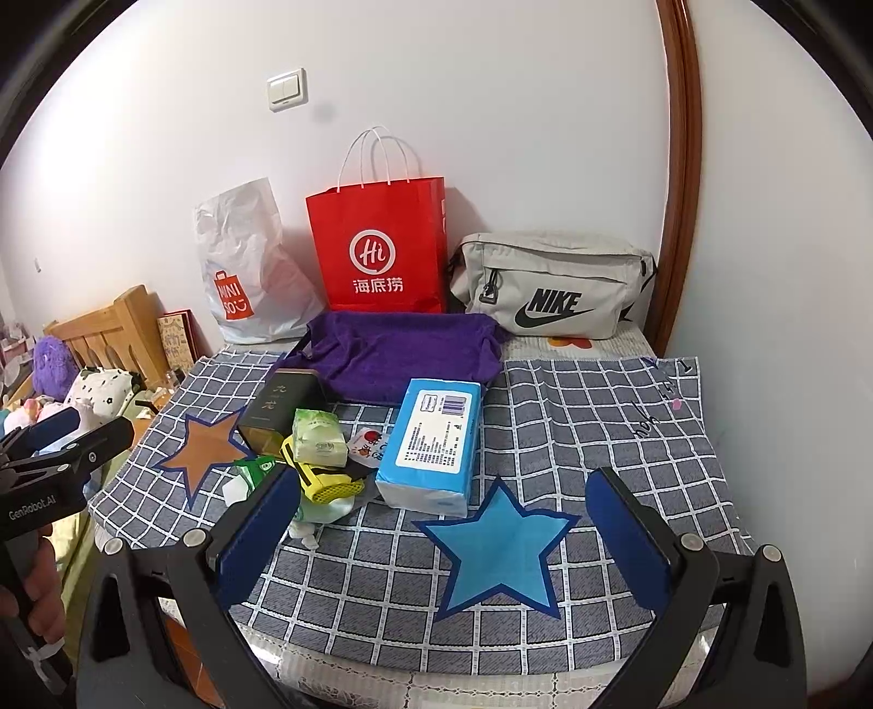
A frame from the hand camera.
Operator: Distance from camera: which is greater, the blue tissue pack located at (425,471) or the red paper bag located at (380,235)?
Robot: red paper bag
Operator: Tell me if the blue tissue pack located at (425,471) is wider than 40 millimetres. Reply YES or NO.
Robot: YES
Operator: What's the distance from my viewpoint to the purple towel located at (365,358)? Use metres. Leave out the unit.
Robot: 0.563
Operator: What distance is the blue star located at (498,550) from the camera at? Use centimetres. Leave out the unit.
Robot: 29.3
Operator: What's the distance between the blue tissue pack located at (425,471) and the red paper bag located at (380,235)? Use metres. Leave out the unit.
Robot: 0.408
